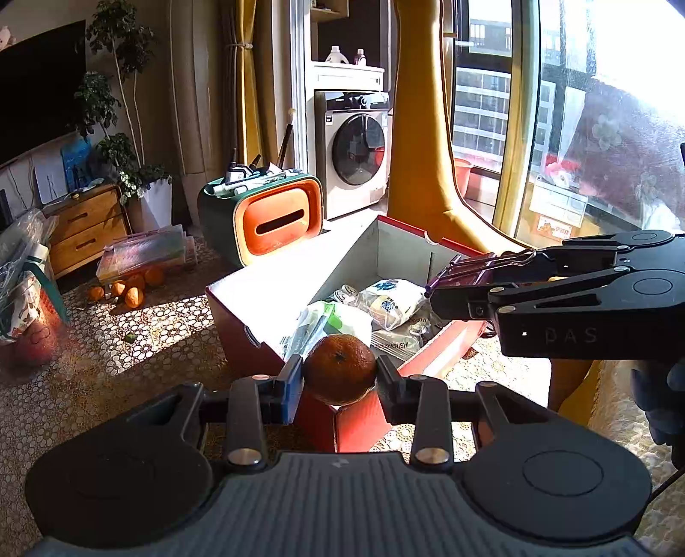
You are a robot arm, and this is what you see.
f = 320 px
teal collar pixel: Not found.
round orange tangerine visible: True.
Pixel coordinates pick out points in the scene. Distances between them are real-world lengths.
spatial distance the point at (581, 214) to the point at (95, 141): 3.0m.
